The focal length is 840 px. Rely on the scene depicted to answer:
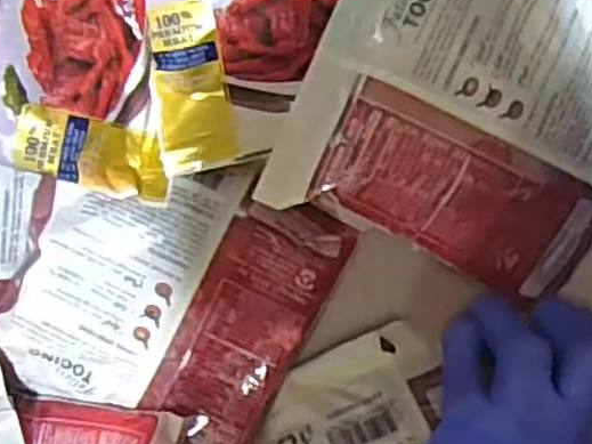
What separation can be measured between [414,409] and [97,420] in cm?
14.0

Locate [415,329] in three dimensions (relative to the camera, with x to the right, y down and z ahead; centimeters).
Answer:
(5.5, 5.0, 39.1)

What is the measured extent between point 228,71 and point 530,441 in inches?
7.79

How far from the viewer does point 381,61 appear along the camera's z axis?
1.128ft

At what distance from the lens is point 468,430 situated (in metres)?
0.349

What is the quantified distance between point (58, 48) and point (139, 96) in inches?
1.56

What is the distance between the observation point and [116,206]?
0.363 metres

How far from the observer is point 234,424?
369 millimetres

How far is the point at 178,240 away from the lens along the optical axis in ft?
1.190

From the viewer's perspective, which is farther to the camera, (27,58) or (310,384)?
(310,384)

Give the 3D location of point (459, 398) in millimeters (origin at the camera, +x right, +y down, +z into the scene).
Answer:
(69, 75, 359)

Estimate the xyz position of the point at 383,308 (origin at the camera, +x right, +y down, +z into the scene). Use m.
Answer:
(0.040, 0.040, 0.390)

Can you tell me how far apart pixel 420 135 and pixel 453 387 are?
10.8 centimetres

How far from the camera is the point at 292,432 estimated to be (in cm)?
37.6

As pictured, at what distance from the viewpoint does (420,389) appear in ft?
1.227

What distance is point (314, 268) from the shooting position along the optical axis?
0.372 meters

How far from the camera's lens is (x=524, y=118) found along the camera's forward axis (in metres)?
0.352

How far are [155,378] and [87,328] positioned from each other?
0.037 m

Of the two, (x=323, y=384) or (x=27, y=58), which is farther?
(x=323, y=384)
